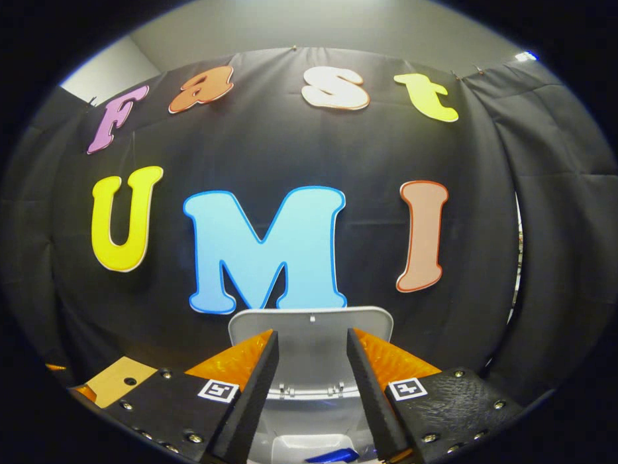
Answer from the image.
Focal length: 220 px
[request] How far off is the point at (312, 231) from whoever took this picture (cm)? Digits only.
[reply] 40.1
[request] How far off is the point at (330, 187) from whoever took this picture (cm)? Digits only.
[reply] 41.2
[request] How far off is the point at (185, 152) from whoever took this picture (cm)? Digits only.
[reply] 40.5
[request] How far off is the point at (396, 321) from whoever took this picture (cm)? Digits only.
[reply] 44.9
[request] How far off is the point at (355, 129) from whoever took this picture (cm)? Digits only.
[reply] 43.9
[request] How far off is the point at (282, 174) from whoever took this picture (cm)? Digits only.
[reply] 41.8
